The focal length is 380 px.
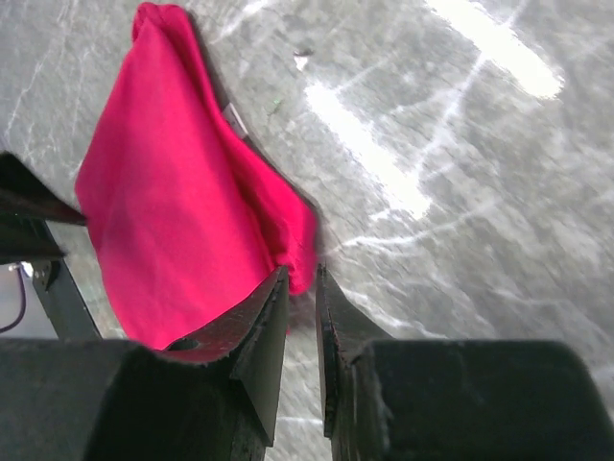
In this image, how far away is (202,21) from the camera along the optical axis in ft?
0.829

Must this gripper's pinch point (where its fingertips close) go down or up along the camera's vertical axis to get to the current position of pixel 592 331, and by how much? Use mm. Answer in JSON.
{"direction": "down", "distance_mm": 22}

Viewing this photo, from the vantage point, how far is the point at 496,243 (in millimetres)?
164

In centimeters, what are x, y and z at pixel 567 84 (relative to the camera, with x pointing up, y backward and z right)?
(5.4, -13.9, 9.4)

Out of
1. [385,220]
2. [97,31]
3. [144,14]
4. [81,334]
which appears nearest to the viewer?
[385,220]

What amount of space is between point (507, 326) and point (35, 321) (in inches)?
26.86

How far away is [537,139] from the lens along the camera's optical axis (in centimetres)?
14.8

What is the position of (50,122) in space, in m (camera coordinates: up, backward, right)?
(0.125, -0.440, -0.312)

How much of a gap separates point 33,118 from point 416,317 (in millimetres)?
527

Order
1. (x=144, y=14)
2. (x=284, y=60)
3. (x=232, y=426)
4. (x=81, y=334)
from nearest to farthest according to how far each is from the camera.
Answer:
1. (x=232, y=426)
2. (x=284, y=60)
3. (x=144, y=14)
4. (x=81, y=334)

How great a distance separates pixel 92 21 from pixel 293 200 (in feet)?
0.932

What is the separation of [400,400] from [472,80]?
0.527 ft

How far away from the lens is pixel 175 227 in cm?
26.0

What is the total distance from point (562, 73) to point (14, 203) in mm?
347

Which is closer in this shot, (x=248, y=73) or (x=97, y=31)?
(x=248, y=73)

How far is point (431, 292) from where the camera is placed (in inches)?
7.33

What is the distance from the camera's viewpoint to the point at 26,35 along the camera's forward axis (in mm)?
438

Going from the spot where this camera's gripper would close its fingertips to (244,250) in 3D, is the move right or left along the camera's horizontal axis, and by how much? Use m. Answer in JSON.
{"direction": "left", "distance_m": 0.036}

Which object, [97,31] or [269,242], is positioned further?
[97,31]

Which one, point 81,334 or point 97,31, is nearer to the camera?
point 97,31

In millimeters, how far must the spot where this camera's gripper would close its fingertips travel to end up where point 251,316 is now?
57

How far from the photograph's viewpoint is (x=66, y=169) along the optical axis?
43.3 cm

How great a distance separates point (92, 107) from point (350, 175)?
0.304 m

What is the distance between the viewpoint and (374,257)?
0.664ft

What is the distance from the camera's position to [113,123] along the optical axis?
0.959 ft

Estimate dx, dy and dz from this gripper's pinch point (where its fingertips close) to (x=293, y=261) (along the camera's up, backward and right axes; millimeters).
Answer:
(0, -67, -7)

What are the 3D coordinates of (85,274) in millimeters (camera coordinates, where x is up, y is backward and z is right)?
(-55, -450, -275)
